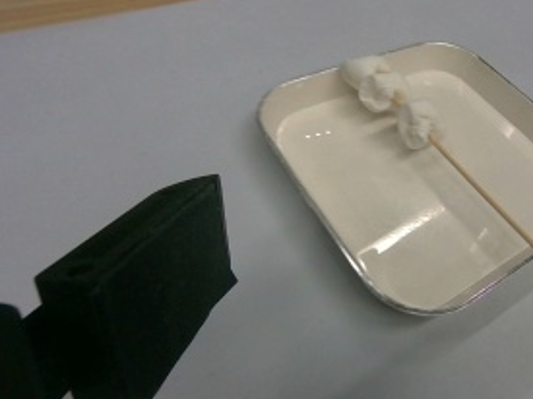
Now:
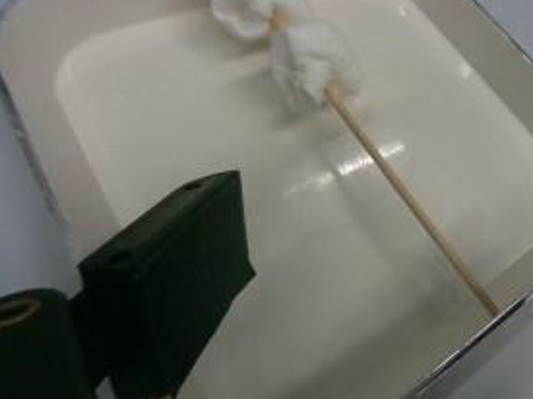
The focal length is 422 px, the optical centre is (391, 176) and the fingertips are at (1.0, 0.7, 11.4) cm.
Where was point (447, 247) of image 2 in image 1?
[507, 215]
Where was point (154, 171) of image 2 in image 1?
[334, 184]
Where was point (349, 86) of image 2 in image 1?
[440, 133]
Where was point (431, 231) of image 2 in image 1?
[496, 207]
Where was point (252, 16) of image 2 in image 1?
[384, 98]
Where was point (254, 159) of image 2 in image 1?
[387, 177]
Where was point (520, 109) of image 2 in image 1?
out of view
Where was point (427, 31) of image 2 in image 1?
[478, 101]
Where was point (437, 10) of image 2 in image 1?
[483, 88]
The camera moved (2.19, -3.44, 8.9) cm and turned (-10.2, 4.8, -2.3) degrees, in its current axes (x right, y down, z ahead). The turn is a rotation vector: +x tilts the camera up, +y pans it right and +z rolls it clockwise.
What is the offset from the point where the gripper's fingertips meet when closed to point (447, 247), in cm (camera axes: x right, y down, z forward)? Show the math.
Same point in image 1: (507, 215)
Lens distortion: small
Corrected for the turn = (507, 215) rotated by (10.2, -4.8, 2.3) degrees = (469, 143)
Disparity in y = 143 − 247 = -104 px
Pixels from centre = 143 − 176 = -33 px
Depth = (focal length × move down − pixels from centre × move ahead) / disparity = (422 × (-3.44) − (-33) × 8.9) / (-104) = (-1451.68 − (-293.7)) / (-104) = -1157.98 / (-104) = 11.1 cm
Right of the camera = (x − centre x) × depth / focal length = (447 − 391) × 11.1 / 422 = 1.5 cm
Down from the camera = (y − centre y) × depth / focal length = (247 − 176) × 11.1 / 422 = 1.9 cm
From the fingertips = (right, down, depth) − fingertips = (1.5, 1.9, 11.1) − (1.0, 0.7, 11.4) = (0.5, 1.2, -0.3) cm
Between the fingers? maybe
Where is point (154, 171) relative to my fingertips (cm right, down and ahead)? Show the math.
Same point in image 1: (334, 184)
Lens distortion: small
Corrected for the turn = (334, 184) rotated by (10.2, -4.8, 2.3) degrees = (298, 105)
Disparity in x = 298 − 154 = 144 px
Pixels from centre = 298 − 391 = -93 px
Depth = (focal length × move right − pixels from centre × move ahead) / disparity = (422 × 2.19 − (-93) × 8.9) / 144 = (924.18 − (-827.7)) / 144 = 1751.88 / 144 = 12.2 cm
Right of the camera = (x − centre x) × depth / focal length = (154 − 391) × 12.2 / 422 = -6.9 cm
Down from the camera = (y − centre y) × depth / focal length = (171 − 176) × 12.2 / 422 = -0.1 cm
From the fingertips = (right, down, depth) − fingertips = (-6.9, -0.1, 12.2) − (1.0, 0.7, 11.4) = (-7.9, -0.8, 0.8) cm
Between the fingers? no
